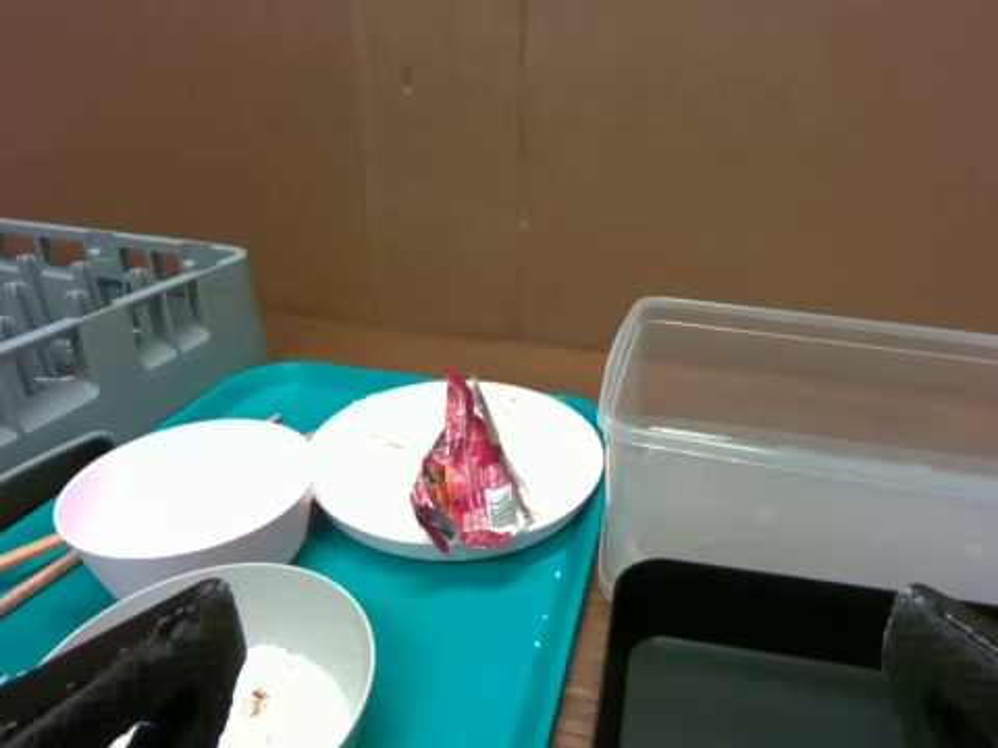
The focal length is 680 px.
The end effector points straight at the black tray at pixel [774, 665] after shifting 9.8cm to the right and 18.1cm down.
The gripper's remaining advance to be level with the tub at pixel [878, 437] is 34.0cm.
The approach-axis offset between the TCP and the plate at pixel [556, 468] is 29.8cm.
Relative to the jaws, the side-to-side position of the plate at pixel [556, 468] is 0.4cm to the left.
The separation between the fingertips and the wrapper at pixel [458, 468] measures 29.6cm.
